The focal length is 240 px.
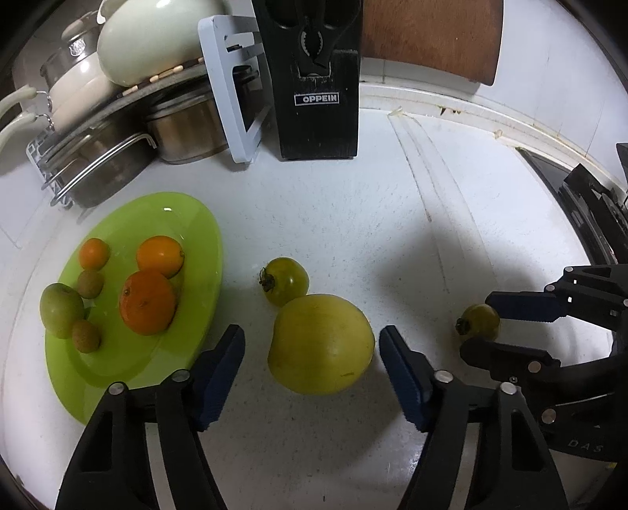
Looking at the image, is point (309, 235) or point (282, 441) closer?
point (282, 441)

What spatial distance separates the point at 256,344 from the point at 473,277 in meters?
0.160

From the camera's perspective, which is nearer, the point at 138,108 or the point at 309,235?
the point at 309,235

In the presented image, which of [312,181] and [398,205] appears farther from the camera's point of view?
[312,181]

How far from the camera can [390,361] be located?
9.8 cm

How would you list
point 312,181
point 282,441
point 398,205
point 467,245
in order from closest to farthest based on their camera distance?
point 282,441
point 467,245
point 398,205
point 312,181

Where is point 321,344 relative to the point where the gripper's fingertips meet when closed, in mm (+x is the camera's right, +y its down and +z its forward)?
(4, -4, -39)

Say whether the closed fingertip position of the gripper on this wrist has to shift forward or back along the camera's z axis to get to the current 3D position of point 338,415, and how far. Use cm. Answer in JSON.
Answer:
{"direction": "back", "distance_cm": 2.0}

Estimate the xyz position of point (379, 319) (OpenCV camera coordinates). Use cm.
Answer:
(4.2, 3.3, 14.1)

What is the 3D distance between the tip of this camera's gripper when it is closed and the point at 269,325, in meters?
0.029

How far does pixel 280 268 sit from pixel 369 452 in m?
0.115

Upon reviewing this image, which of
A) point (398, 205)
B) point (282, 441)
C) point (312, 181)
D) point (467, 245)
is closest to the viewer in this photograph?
point (282, 441)

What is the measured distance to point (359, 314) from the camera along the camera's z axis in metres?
0.106

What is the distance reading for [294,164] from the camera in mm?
237

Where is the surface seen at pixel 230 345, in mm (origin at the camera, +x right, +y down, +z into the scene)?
(-34, 34, 94)

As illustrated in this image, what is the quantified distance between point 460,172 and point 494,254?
119mm

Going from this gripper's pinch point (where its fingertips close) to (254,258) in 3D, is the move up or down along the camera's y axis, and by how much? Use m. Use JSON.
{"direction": "up", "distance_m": 0.040}

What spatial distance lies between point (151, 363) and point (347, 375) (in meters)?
0.121

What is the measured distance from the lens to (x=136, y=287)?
0.386 feet

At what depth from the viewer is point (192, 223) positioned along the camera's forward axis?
0.176 meters

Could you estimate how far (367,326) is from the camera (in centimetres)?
10.5

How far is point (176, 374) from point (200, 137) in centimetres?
27.5

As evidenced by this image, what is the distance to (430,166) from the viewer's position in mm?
229

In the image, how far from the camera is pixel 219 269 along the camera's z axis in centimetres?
14.5

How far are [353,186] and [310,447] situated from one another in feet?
0.673

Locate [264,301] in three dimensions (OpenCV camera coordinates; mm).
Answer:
(-30, 23, 153)

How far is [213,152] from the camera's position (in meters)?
0.268
